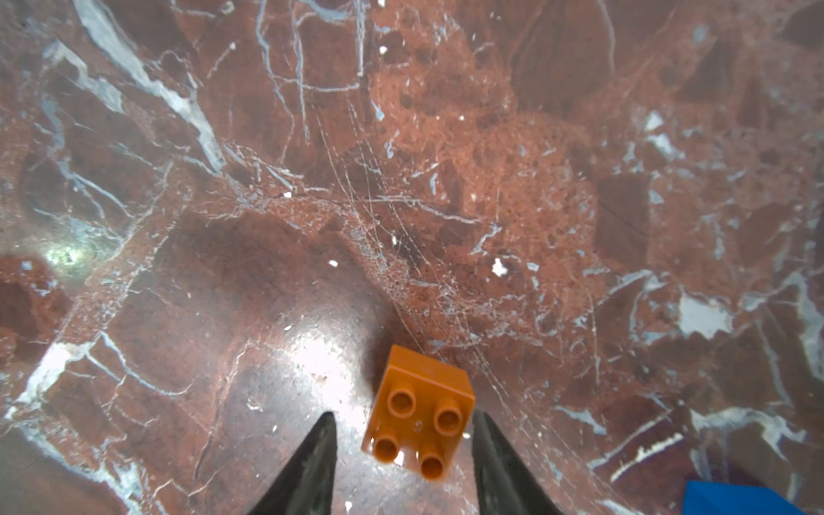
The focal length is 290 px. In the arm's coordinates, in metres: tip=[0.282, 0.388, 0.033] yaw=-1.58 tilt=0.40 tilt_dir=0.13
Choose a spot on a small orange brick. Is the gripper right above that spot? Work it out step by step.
Small orange brick: pixel (425, 383)
Spot straight below the gripper: (404, 421)
Error right in the image ≈ 0.007 m
Error up in the image ≈ 0.012 m
Image right, in the arm's axes = (cos(yaw), sin(yaw)) = (cos(-1.58), sin(-1.58)) = (-0.009, -1.000)
Image up, in the arm's axes = (-sin(yaw), cos(yaw)) = (1.000, -0.009)
Move = error right × image right + error up × image up = 0.007 × (-0.009, -1.000) + 0.012 × (1.000, -0.009) = (0.012, -0.007) m
New position = tip + move = (0.282, 0.388) + (0.012, -0.007) = (0.294, 0.381) m
Distance to move = √(0.012² + (-0.007)²) = 0.014 m
Lined up (within 0.02 m)? 0.014 < 0.02, so yes
